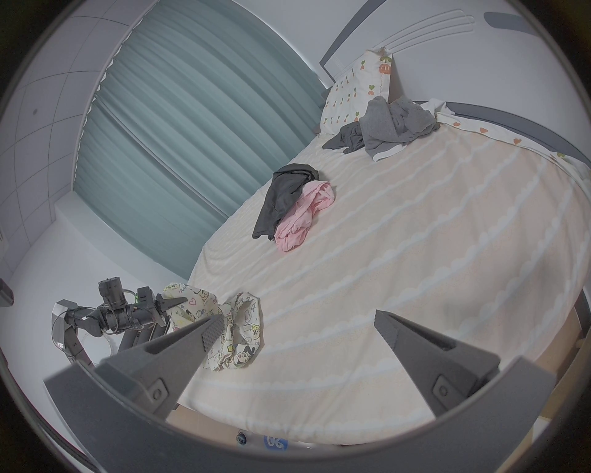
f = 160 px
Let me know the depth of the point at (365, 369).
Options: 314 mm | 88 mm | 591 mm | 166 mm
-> 166 mm
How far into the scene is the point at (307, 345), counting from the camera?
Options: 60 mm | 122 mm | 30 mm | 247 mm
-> 247 mm
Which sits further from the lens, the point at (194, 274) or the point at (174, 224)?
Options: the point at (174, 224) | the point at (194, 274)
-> the point at (174, 224)
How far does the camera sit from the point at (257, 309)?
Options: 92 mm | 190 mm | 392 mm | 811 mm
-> 392 mm
